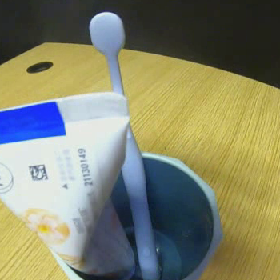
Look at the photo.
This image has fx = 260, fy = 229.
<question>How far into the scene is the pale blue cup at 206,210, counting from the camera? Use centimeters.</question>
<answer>roughly 11.7cm</answer>
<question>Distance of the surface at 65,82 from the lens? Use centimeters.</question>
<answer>roughly 45.3cm</answer>
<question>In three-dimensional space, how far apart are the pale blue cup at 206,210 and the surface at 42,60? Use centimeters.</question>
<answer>roughly 55.1cm</answer>
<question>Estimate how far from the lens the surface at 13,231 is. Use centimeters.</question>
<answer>roughly 23.6cm</answer>
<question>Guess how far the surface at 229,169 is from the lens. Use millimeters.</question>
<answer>roughly 299mm</answer>
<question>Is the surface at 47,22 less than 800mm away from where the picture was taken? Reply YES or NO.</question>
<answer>YES</answer>
